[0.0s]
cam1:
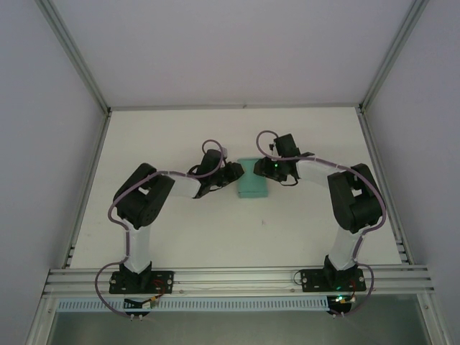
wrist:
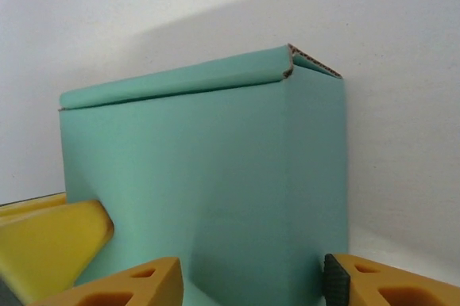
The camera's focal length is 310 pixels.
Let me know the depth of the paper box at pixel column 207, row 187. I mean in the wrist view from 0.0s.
8.6 cm
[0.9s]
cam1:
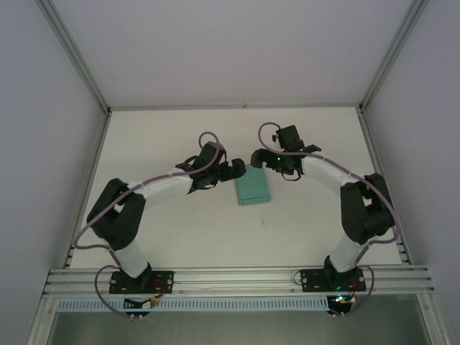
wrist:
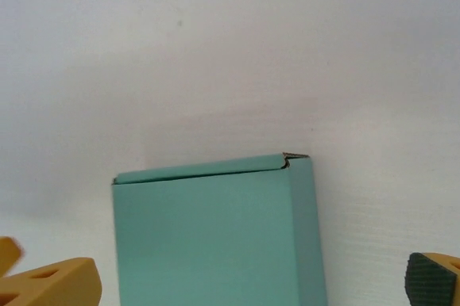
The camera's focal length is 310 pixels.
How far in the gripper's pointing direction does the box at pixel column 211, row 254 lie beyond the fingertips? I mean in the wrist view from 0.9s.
3.9 cm
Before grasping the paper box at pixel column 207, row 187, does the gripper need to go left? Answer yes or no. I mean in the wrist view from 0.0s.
Yes
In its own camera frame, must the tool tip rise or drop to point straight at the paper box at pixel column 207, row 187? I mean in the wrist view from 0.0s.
Up
